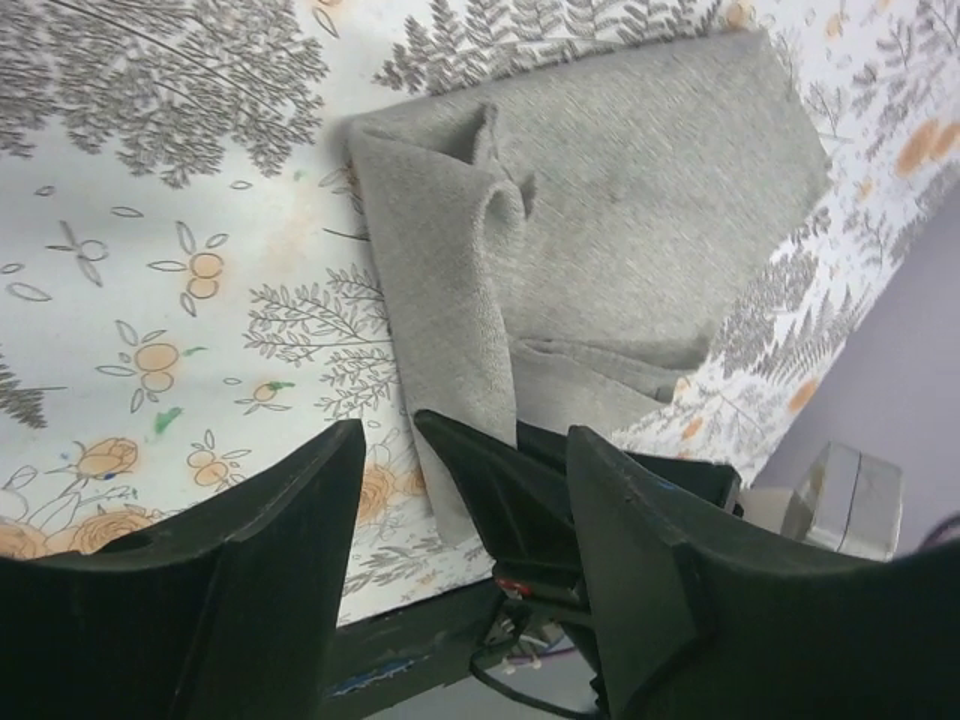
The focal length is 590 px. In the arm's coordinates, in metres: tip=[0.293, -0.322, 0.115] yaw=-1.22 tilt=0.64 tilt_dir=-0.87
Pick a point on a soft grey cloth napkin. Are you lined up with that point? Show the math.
Soft grey cloth napkin: pixel (572, 218)
Where the gripper would land if lowered vertically: (311, 279)
Offset right in the image ≈ 0.117 m
Offset up in the image ≈ -0.003 m
Image right, in the arm's axes = (cos(yaw), sin(yaw)) = (cos(-1.22), sin(-1.22)) = (0.344, -0.939)
Image up, in the arm's axes = (-sin(yaw), cos(yaw)) = (0.939, 0.344)
Move = offset right × image right + offset up × image up = 0.117 × (0.344, -0.939) + (-0.003) × (0.939, 0.344) = (0.037, -0.111) m
Target = tip + move = (0.293, -0.322) + (0.037, -0.111) = (0.330, -0.433) m
Distance to move = √(0.037² + (-0.111)²) = 0.117 m
Lined up (within 0.02 m)? 0.117 ≥ 0.02, so no
